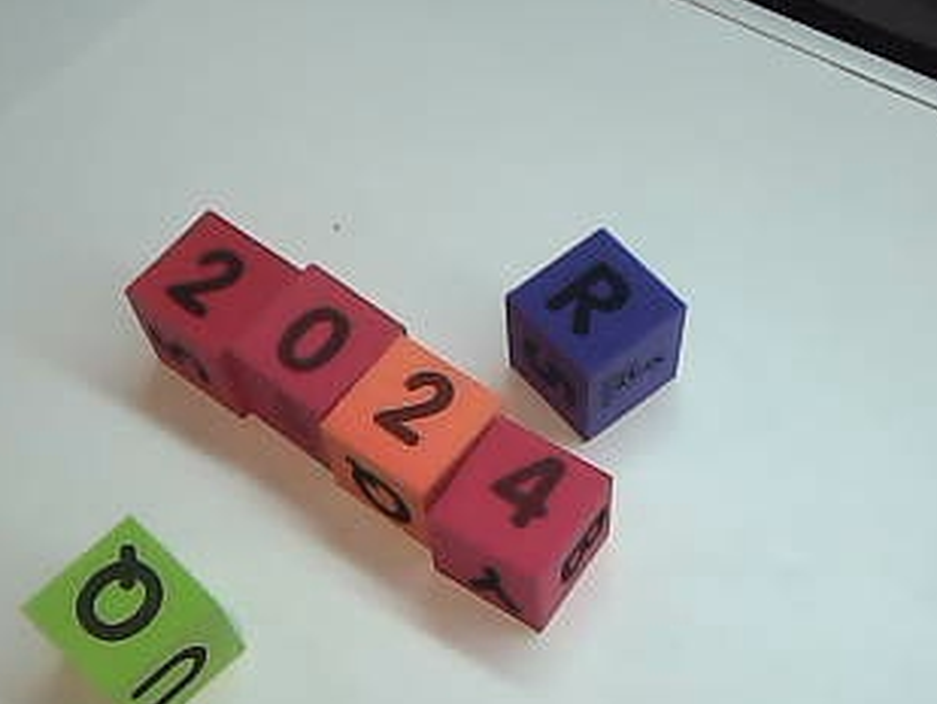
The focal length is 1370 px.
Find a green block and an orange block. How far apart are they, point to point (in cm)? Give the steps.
Green block: pixel (125, 611), depth ≈ 49.1 cm
Orange block: pixel (407, 423), depth ≈ 51.7 cm
Difference in the image plane ≈ 12.1 cm
Depth difference = 51.7 - 49.1 = 2.6 cm
Straight-line distance = sqrt(difference in the image plane^2 + depth difference^2) = sqrt(12.1^2 + 2.6^2) = 12.4 cm
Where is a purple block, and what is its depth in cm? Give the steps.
Location: (589, 326)
Edge pixels: (537, 386), (654, 275)
Apparent span = sqrt((654 - 537)^2 + (386 - 275)^2) = 161 px
Physical span ≈ 6.3 cm
Depth = focal length * physical span / apparent span = 1370 * 6.3 / 161 = 53.6 cm
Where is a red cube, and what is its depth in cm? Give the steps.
Location: (523, 514)
Edge pixels: (478, 591), (563, 451)
Apparent span = sqrt((563 - 478)^2 + (591 - 451)^2) = 164 px
Physical span ≈ 6.2 cm
Depth = focal length * physical span / apparent span = 1370 * 6.2 / 164 = 51.8 cm
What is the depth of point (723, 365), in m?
0.58
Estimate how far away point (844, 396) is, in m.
0.57
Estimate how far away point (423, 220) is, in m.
0.62
